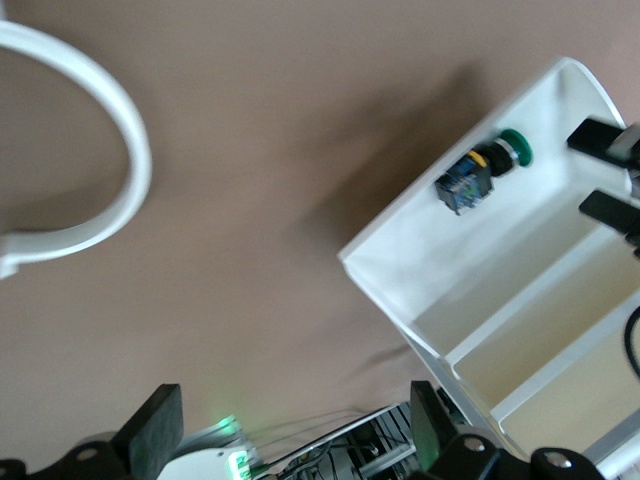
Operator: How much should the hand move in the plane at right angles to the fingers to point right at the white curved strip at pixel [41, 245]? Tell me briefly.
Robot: 0.208 meters left and 0.050 meters up, then it's aligned.
